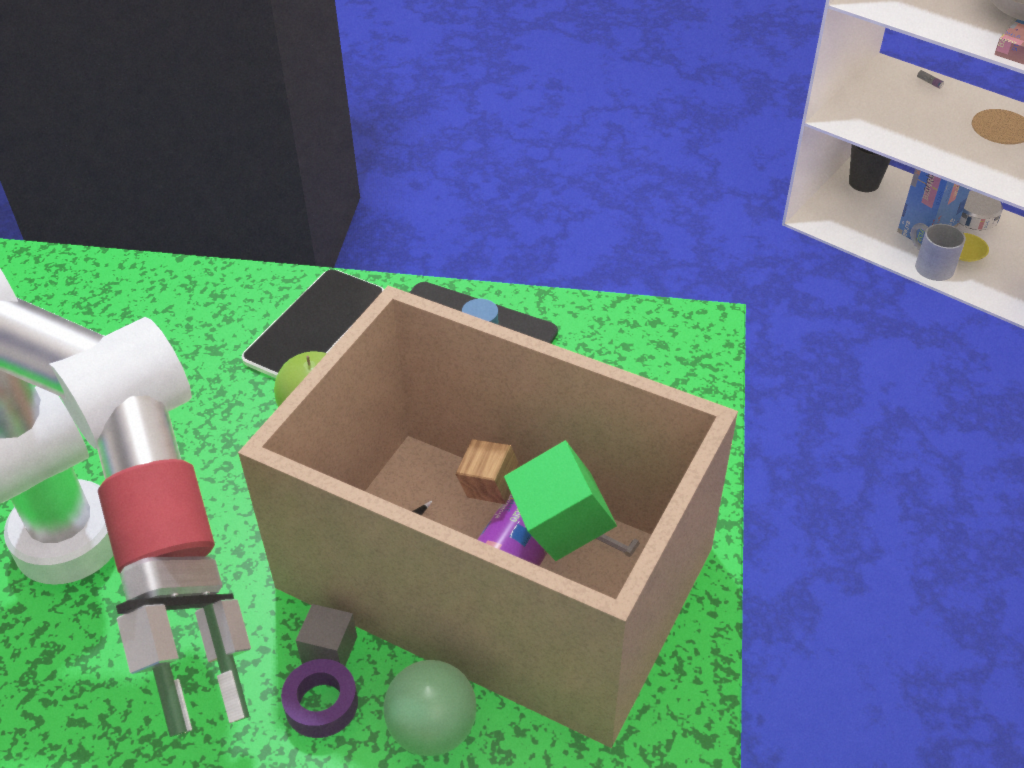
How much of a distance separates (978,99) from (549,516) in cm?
161.7

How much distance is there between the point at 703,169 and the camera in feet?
7.779

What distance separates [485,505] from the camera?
39.81 inches

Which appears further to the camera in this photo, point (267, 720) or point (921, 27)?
point (921, 27)

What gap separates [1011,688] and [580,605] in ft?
3.483

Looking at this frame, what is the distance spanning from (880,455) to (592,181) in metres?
0.829

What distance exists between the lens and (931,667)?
1592 mm

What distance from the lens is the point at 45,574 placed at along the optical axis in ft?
3.113

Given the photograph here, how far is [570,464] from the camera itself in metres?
0.882

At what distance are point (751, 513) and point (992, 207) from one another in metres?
0.872

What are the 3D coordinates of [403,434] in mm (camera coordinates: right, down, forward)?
(-97, 45, 1056)

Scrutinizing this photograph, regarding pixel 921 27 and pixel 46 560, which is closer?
pixel 46 560

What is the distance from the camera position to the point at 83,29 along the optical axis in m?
1.770

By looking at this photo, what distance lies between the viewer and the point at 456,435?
1.030m

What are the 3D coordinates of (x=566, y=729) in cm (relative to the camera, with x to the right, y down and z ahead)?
(4.0, 25.5, 87.0)

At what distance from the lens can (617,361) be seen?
3.719ft

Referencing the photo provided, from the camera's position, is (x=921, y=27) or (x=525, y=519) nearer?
(x=525, y=519)
